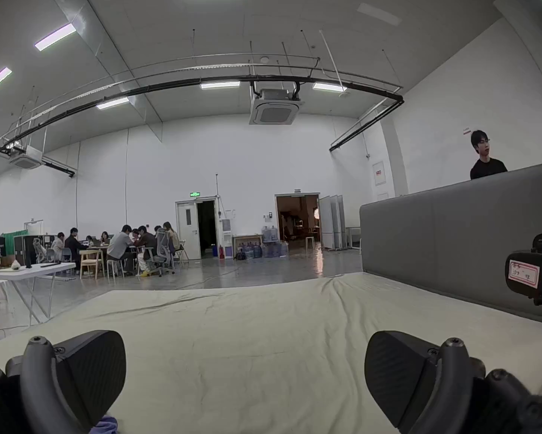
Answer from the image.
Input: Which one's nearer, the spot at pixel 327,132 or the spot at pixel 381,264? Use a full sentence.
Output: From the camera's viewpoint, the closer of the spot at pixel 327,132 and the spot at pixel 381,264 is the spot at pixel 381,264.
Input: Relative to the camera, is the spot at pixel 147,300 farther off than the spot at pixel 354,239?
Output: No
Input: Give the depth of the spot at pixel 184,190 relative to the camera. Use a full sentence.
Output: As far as I can tell, the spot at pixel 184,190 is 22.7 ft from the camera.
